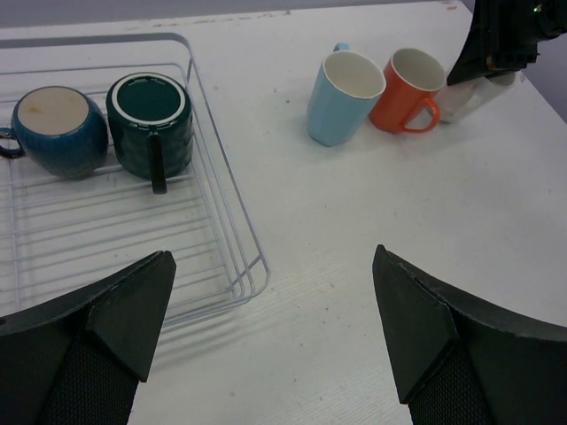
Query: Suppose a coordinate system puts the dark teal mug seen at column 148, row 105 at a lower x than the light blue mug seen at column 345, row 114. Toward which image side, right or left, does x increase?
Options: right | left
Result: right
Query: Held up as a printed transparency and seen from its reverse side, which side of the dark teal mug seen at column 148, row 105 would the light blue mug seen at column 345, row 114 be on, left or right?
Options: right | left
Result: left
